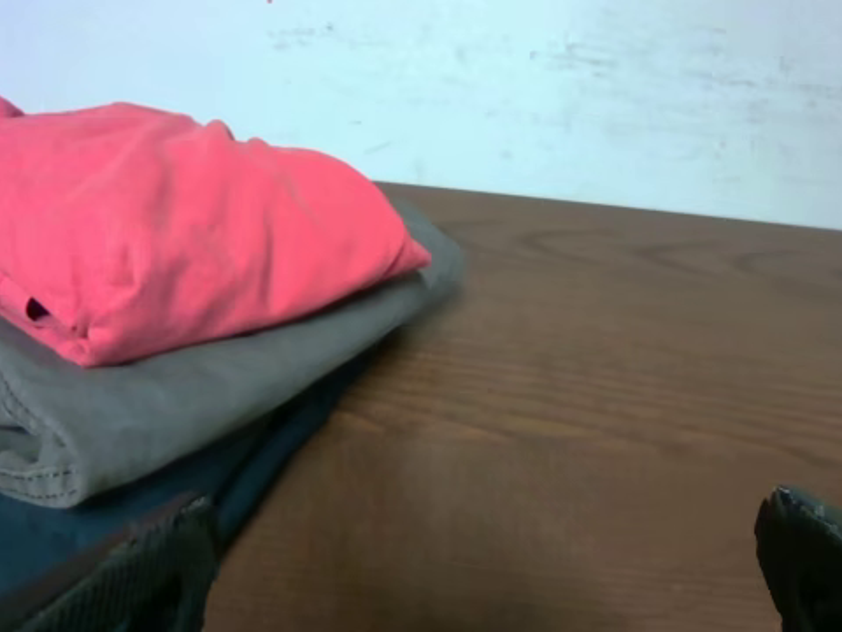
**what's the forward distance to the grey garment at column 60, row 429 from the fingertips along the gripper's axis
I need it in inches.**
2.5 in

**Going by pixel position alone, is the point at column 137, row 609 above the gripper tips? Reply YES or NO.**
NO

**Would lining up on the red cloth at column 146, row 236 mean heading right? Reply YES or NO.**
NO

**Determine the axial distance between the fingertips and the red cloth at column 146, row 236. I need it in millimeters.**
124 mm

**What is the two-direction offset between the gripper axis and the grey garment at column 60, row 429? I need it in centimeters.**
Left: 12.6 cm, down: 3.0 cm

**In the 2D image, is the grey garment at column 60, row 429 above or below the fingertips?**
Above

